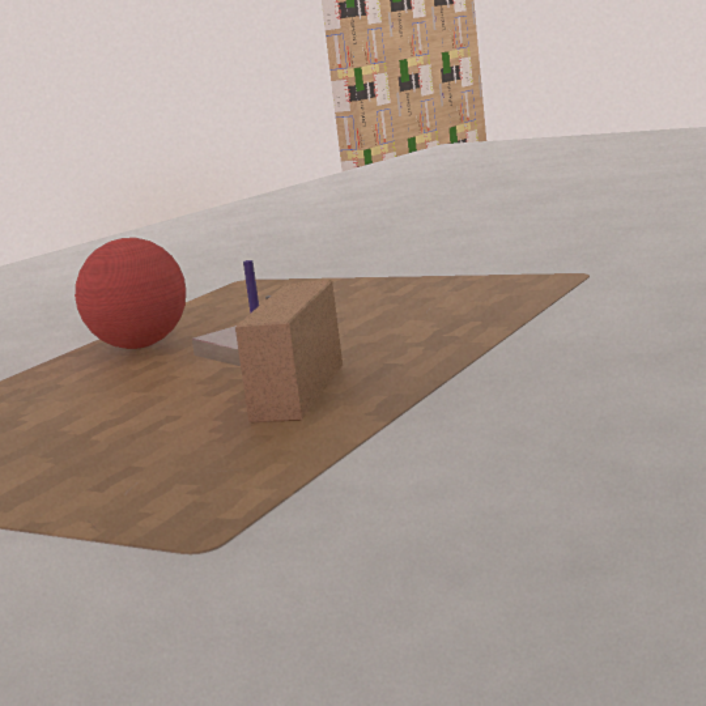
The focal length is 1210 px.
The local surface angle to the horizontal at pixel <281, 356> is 90°.
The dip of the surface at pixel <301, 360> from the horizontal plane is 90°.
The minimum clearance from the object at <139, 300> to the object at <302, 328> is 4.1in.
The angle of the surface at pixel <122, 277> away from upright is 27°.
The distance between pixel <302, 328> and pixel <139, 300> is 6.5in.
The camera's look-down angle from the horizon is 15°.
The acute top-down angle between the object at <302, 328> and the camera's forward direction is 14°.
